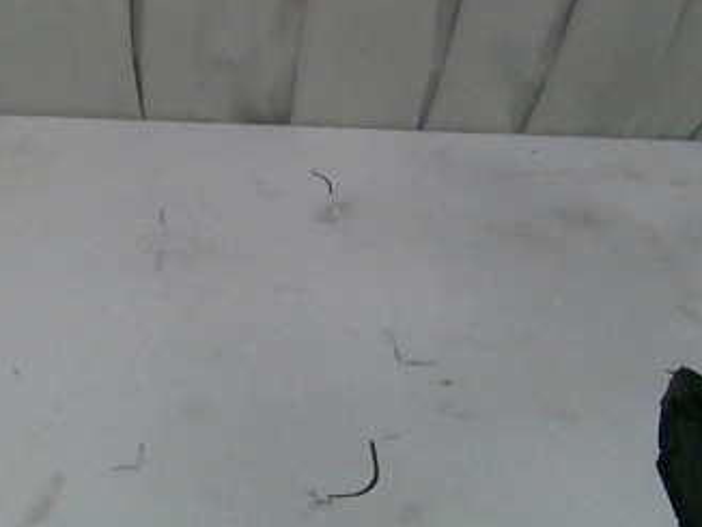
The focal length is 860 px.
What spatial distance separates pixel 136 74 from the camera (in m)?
0.65

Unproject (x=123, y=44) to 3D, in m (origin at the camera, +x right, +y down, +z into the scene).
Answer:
(-0.172, -0.166, 0.624)

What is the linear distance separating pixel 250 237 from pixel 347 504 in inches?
8.47

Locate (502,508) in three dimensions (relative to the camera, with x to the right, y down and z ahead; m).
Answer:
(0.067, 0.111, 0.419)

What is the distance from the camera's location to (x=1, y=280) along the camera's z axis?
502 mm

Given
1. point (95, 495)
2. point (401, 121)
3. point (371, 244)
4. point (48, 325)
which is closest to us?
point (95, 495)

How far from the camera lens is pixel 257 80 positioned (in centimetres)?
67.2

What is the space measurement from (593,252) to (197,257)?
0.27m

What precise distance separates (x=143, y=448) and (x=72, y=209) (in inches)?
8.55

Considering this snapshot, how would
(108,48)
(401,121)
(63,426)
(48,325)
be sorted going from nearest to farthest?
1. (63,426)
2. (48,325)
3. (108,48)
4. (401,121)

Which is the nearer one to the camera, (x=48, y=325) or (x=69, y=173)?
(x=48, y=325)

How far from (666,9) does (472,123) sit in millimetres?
164

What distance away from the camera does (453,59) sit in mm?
665

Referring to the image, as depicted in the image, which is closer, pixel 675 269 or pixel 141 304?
pixel 141 304

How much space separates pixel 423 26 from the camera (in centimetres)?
64.0

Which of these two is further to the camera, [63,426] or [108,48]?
[108,48]

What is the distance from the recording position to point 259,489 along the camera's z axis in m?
0.41

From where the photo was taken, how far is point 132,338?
0.47 metres

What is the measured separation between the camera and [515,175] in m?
0.68

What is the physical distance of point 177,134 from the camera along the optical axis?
0.67m

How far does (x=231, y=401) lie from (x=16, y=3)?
1.140ft

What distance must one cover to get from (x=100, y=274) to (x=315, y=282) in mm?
133

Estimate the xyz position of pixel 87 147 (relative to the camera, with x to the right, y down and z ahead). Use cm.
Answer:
(-20.3, -8.9, 63.7)
